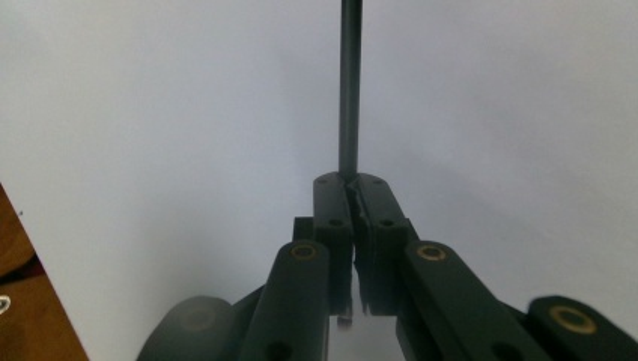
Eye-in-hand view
For point (623, 232) and point (417, 291), which is farther from the camera? Return JSON.
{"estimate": "point (623, 232)"}
From this vantage point, how far off is point (209, 292) (inches)? Return JSON.
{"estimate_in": 5.8}
From where the camera sits, does point (569, 127) lie nearer than point (137, 215)? Return JSON.
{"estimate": true}
